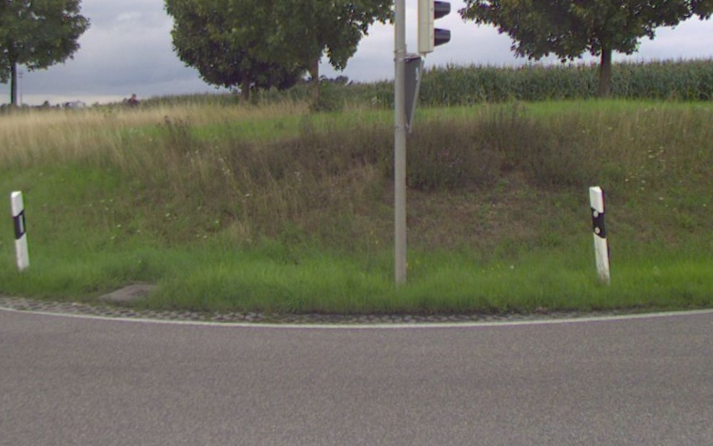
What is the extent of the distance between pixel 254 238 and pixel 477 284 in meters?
3.92

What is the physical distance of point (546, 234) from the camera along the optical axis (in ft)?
38.7

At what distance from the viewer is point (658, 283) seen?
877 centimetres

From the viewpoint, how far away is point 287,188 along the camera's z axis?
40.1 feet

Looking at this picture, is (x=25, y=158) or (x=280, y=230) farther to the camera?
(x=25, y=158)

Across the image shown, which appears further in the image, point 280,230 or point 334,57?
point 334,57

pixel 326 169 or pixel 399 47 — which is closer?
pixel 399 47

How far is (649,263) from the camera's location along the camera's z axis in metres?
10.2

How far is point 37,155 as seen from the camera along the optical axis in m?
16.5

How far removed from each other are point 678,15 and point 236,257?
19.4 m

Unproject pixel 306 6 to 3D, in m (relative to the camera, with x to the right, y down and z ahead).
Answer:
(-1.02, -4.17, 17.33)

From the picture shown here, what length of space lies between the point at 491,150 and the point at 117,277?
629cm

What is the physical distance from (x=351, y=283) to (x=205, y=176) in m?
5.08

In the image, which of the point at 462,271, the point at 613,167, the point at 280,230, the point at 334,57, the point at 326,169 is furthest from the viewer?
the point at 334,57

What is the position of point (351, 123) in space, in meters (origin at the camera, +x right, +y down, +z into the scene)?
(-0.10, -1.55, 14.12)

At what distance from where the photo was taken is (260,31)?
1908 cm

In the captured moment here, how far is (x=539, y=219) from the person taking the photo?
1219cm

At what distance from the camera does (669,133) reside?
14570 millimetres

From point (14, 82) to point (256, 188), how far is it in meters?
30.2

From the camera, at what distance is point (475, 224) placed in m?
11.9

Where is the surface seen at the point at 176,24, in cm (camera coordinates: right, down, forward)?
(-841, -890, 3978)

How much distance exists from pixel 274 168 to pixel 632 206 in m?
5.08

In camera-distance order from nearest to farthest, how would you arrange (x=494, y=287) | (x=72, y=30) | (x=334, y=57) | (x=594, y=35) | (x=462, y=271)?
(x=494, y=287)
(x=462, y=271)
(x=334, y=57)
(x=594, y=35)
(x=72, y=30)
